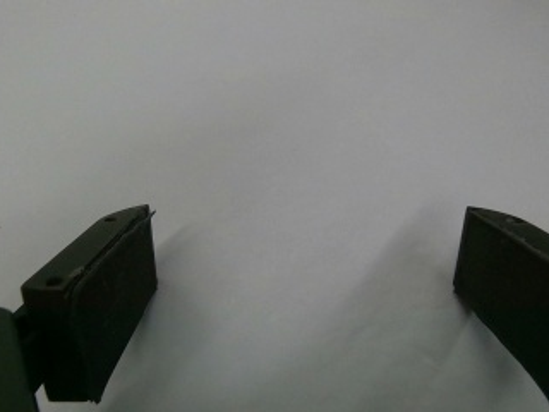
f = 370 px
Straight-line distance, the spot at pixel (23, 265) to the spot at pixel (297, 88) (cm)?

10.4 centimeters

Of the spot at pixel (374, 376) and the spot at pixel (537, 174), which sits deeper in the scene?

the spot at pixel (537, 174)

Report the depth value at the spot at pixel (416, 289). I need it in cm.

10.2 centimeters

Tell me which of the spot at pixel (470, 48) and the spot at pixel (23, 265) sits nearer to the lens.

the spot at pixel (23, 265)

What depth would a depth sensor at the camera report for the spot at pixel (297, 88) (cm)?

13.6 centimeters

What depth would a depth sensor at the camera report for the spot at pixel (158, 266) (cm)?

10.4 centimeters

What's the spatial distance between the spot at pixel (537, 174) and the spot at pixel (158, 266) (cm)?

12.1 centimeters

Find the real distance, not the image one, between the spot at pixel (416, 289) and the spot at pixel (470, 48). I need it in cm.

10.4 centimeters

